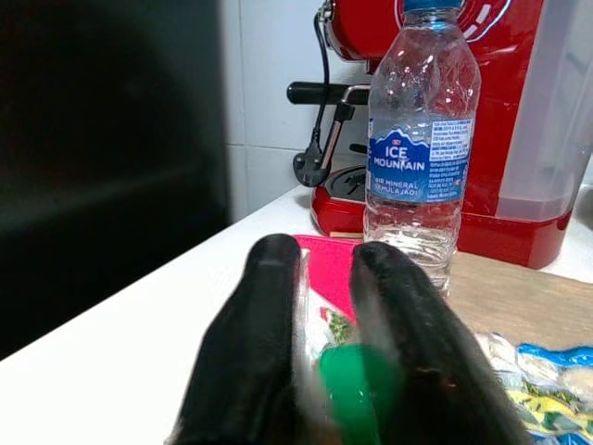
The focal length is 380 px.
The depth at point (103, 348) is 240mm.
The camera sees point (323, 39) at a depth of 418mm.
A string stretched from point (103, 348) to point (323, 39) would measure 370mm.
The range from the camera to point (258, 123) is 645mm.
From the camera's viewpoint, the farther of point (555, 293) and point (268, 47) is point (268, 47).
Measured in 3D, the distance from point (258, 123) to point (156, 365) is 490mm.
Measured in 3D, the distance from point (555, 293) to point (487, 181) is 104mm.
